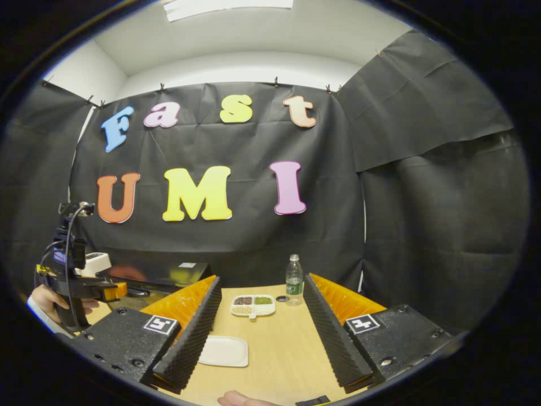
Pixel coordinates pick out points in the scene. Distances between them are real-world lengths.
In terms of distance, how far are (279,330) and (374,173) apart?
86.7 centimetres

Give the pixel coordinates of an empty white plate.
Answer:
(224, 351)

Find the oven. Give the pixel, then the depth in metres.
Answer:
(162, 273), 0.419 metres

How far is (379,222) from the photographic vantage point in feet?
2.539

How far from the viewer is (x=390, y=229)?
2.302 ft

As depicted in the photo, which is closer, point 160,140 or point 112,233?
point 112,233

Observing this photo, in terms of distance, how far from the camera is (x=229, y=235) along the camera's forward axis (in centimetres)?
80.1

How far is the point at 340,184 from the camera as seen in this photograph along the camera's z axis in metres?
0.900

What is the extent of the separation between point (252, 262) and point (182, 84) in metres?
1.360

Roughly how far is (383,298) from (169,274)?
37.50 inches

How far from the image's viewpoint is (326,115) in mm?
938

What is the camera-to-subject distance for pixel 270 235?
826 millimetres

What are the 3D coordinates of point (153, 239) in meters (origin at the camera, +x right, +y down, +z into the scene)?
(-0.574, 0.202, 0.734)

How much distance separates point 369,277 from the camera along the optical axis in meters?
0.791

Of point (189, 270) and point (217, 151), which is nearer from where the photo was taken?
point (189, 270)

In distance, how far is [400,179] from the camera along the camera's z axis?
64.0 centimetres

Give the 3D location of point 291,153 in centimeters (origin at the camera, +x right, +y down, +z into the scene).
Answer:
(11.2, -28.9, 90.1)

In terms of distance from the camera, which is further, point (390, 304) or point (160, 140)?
point (160, 140)

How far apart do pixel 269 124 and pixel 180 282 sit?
93.7 cm
